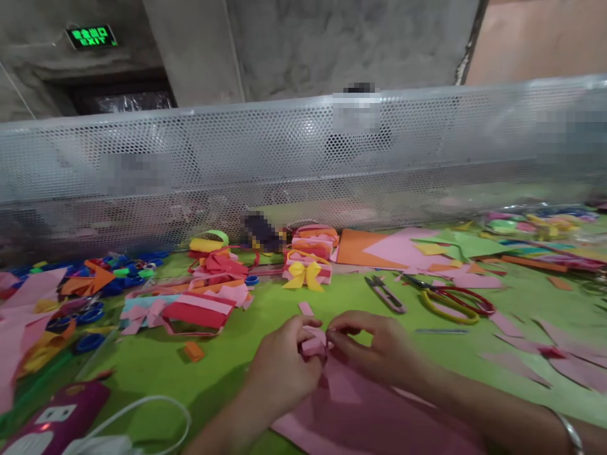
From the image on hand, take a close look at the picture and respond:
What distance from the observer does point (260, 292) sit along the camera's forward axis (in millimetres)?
422

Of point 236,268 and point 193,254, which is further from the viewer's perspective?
point 193,254

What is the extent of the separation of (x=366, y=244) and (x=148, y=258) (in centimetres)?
70.1

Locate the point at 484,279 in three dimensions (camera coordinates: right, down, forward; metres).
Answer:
(0.365, 0.140, 0.457)

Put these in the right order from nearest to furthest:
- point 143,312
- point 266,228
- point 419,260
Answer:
point 143,312
point 419,260
point 266,228

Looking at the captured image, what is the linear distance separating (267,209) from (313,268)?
38.5cm

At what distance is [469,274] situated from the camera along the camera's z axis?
469mm

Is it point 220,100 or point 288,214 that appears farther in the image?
point 220,100

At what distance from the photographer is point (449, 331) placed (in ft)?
1.090

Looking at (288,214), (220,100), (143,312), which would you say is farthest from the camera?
(220,100)

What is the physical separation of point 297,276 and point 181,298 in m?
0.237

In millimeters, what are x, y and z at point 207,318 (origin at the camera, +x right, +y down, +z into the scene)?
(-164, 207, 322)

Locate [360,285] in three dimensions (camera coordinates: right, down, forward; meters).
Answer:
(0.118, 0.163, 0.440)

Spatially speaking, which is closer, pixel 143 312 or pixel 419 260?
pixel 143 312

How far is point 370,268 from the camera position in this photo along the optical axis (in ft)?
1.677

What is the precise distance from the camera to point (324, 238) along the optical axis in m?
0.596

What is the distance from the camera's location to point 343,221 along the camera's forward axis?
794mm

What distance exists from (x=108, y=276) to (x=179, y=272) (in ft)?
0.496

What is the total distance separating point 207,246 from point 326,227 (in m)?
0.371

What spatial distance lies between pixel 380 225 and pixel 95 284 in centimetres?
87.0

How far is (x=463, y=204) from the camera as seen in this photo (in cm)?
82.7

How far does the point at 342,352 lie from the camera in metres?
0.234

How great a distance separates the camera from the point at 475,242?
24.05 inches
